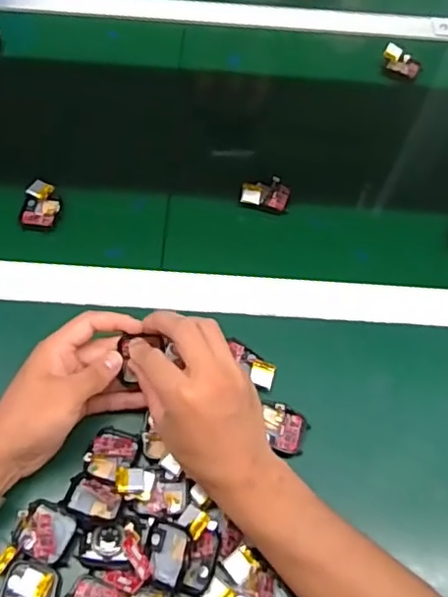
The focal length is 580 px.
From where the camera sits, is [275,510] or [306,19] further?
[306,19]

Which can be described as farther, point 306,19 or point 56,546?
point 306,19

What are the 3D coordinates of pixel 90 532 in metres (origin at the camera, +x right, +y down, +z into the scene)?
(-0.097, 0.169, 0.421)

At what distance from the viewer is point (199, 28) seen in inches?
29.01

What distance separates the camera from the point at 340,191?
119.7cm

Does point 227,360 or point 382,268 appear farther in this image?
point 382,268

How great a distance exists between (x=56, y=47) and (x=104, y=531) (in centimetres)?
57.2

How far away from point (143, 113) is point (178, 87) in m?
0.091

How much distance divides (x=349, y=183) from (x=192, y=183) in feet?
1.114

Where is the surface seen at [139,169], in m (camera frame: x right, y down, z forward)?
(-0.191, -0.290, 1.279)

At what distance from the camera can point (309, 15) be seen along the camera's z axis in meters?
0.759

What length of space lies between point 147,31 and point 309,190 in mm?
600

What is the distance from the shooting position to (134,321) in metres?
0.449

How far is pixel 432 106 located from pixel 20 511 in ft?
2.519

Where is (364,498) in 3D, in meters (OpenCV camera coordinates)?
(0.111, 0.158, 0.471)

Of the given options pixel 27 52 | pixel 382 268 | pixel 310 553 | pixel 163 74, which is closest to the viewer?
pixel 310 553

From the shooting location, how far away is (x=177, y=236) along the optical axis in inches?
22.80

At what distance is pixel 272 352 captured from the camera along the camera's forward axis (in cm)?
51.3

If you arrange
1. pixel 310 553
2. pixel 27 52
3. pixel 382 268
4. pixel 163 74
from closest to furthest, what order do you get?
1. pixel 310 553
2. pixel 382 268
3. pixel 27 52
4. pixel 163 74

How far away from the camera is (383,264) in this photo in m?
0.601

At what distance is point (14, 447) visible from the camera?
39.3cm

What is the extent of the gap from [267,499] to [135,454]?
0.118 meters

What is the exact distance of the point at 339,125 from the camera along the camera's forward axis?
3.700 ft
